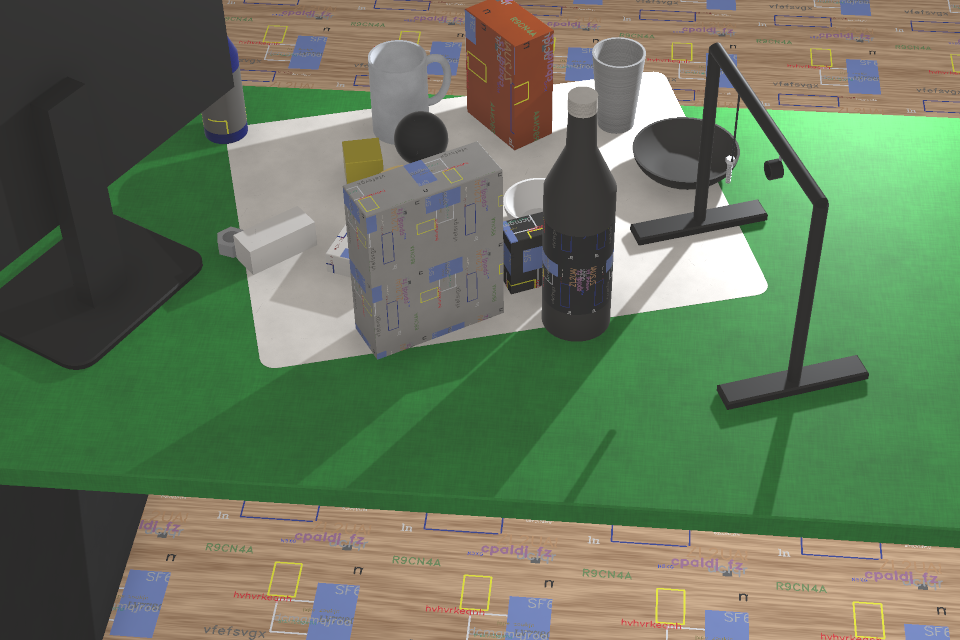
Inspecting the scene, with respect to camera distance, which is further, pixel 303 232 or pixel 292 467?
pixel 303 232

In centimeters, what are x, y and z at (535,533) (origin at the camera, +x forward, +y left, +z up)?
(261.7, -8.6, -33.2)

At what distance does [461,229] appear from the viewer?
1759 mm

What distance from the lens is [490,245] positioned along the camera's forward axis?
179.4 cm

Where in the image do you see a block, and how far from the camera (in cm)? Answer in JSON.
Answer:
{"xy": [362, 159], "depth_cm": 200.6}

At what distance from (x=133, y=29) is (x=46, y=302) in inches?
12.76

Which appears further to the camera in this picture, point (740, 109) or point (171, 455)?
point (740, 109)

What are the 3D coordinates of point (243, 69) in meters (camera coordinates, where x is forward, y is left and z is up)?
(3.544, 0.498, 0.528)

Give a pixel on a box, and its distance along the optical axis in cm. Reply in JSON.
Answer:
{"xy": [509, 71], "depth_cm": 201.5}

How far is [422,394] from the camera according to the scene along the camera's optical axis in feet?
5.848

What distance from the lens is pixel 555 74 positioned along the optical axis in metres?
3.513

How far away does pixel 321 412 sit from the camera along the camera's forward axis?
1.766m

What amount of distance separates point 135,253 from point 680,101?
5.707ft

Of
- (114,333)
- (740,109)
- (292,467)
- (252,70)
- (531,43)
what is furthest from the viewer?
(252,70)

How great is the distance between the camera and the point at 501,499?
5.498ft

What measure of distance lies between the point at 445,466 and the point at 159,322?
0.388m

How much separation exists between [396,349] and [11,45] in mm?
507

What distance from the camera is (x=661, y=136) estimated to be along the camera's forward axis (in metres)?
2.075

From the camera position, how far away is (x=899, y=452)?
5.617ft
